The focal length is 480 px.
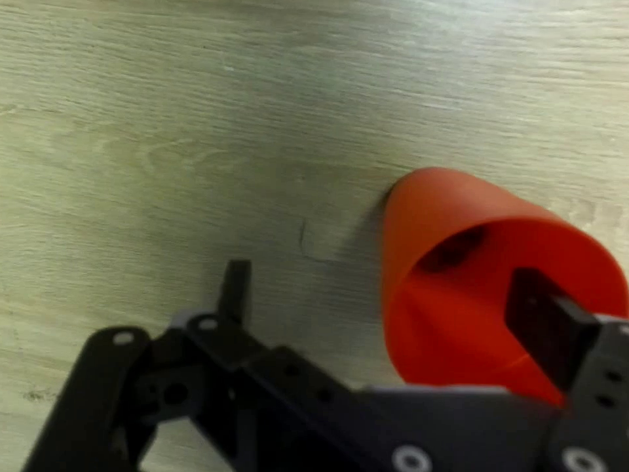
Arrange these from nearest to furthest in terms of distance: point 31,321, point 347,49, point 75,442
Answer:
1. point 75,442
2. point 347,49
3. point 31,321

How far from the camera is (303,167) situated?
0.28 meters

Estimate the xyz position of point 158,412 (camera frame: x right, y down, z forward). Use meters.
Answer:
(-0.037, 0.042, 0.112)

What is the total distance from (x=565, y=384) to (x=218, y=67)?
0.728 feet

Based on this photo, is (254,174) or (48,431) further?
(254,174)

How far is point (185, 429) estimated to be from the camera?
0.35 metres

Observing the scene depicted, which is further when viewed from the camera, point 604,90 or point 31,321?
point 31,321

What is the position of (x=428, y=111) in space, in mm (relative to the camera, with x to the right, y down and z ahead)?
(62, -68, 270)

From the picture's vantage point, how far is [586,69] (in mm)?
261

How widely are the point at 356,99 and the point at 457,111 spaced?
0.06 meters

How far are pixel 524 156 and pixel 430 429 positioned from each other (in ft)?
0.75

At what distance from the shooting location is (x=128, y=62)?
0.27 m

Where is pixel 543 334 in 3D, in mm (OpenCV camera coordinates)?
(65, 28, 143)

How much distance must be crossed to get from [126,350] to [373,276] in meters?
0.22

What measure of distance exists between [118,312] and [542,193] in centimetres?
27.7

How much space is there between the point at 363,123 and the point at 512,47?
84 mm

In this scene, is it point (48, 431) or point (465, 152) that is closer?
point (48, 431)

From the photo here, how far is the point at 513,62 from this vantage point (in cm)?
26.1

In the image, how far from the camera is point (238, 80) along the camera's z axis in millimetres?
267

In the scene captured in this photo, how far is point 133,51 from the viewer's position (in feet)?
0.86

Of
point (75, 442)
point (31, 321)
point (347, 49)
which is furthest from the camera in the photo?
point (31, 321)

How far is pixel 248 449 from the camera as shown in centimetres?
10.0

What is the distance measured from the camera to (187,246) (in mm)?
302
